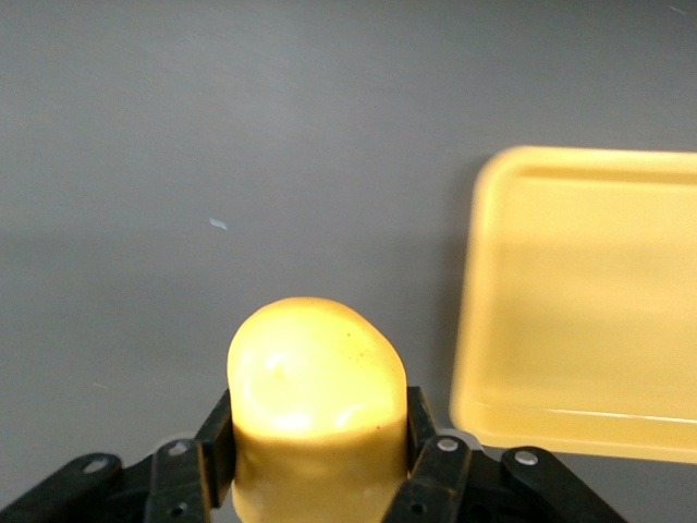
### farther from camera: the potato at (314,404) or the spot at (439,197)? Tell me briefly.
The spot at (439,197) sits farther back.

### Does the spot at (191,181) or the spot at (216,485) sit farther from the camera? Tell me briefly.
The spot at (191,181) lies farther out.

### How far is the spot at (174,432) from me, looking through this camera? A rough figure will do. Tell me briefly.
It's roughly 435 millimetres from the lens.

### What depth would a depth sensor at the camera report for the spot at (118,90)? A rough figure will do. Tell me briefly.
Roughly 357 millimetres.

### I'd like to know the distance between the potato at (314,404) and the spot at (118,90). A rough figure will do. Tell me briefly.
They're about 353 millimetres apart.

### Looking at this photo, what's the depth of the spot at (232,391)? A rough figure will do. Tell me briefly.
It's 139 millimetres away.

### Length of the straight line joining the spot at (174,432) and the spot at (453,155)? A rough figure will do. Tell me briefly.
Estimated: 386 millimetres.

